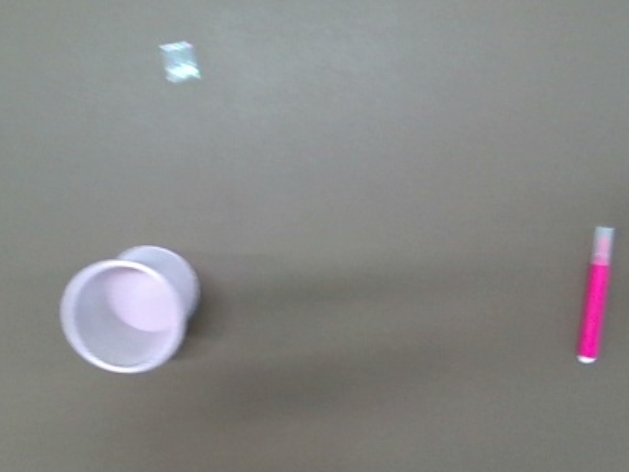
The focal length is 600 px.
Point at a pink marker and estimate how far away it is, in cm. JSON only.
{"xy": [598, 277], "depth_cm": 56.3}
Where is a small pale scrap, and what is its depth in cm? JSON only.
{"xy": [177, 53], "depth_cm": 51.3}
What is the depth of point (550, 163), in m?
0.546
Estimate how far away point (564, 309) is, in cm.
57.8
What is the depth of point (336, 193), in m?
0.546
